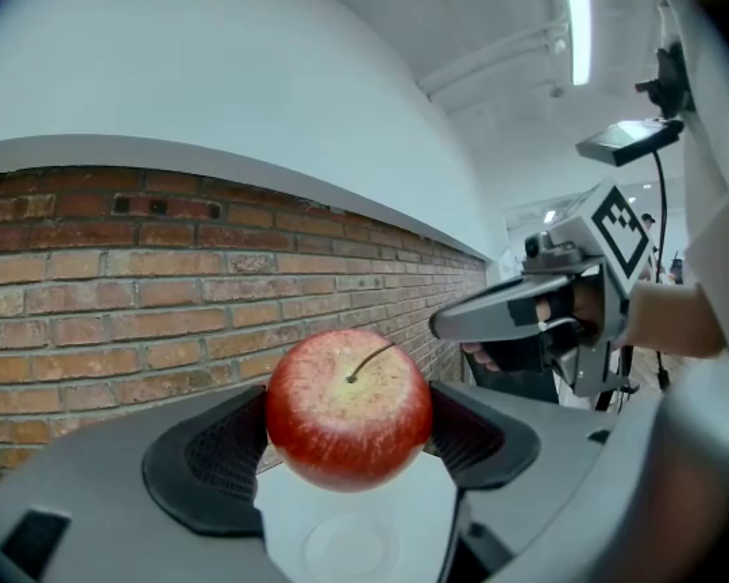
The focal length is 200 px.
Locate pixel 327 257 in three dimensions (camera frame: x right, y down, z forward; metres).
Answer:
(-0.106, -0.099, 0.572)

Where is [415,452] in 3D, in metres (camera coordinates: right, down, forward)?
(0.020, 0.061, 0.064)

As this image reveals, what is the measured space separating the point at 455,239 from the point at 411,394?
3.975ft

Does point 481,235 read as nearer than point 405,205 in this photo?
No

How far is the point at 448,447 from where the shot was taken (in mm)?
66

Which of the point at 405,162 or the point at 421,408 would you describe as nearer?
the point at 421,408

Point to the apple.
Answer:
[348, 406]

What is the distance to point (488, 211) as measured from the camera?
8.371 feet

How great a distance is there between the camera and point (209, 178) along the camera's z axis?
1.093 feet

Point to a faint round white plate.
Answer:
[351,556]

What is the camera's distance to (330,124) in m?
0.43

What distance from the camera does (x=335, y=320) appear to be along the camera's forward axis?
1.883 ft

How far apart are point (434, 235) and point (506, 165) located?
264.4 centimetres

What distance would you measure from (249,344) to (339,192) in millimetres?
413

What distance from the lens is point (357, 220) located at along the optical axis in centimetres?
67.9

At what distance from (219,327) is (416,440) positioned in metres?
0.42

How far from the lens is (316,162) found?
1.291 feet

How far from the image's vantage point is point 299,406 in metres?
0.06

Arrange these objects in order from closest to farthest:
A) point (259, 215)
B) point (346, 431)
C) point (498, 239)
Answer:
point (346, 431)
point (259, 215)
point (498, 239)
